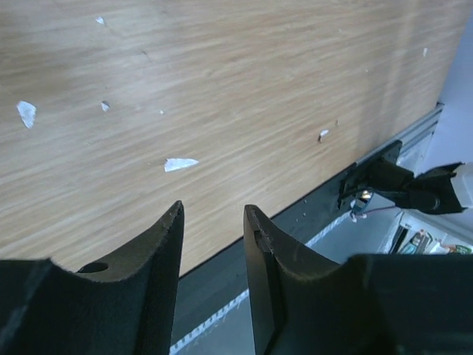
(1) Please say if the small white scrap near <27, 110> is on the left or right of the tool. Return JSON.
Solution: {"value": "left"}
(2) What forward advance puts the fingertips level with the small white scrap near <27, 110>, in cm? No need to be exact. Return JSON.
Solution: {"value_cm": 6}
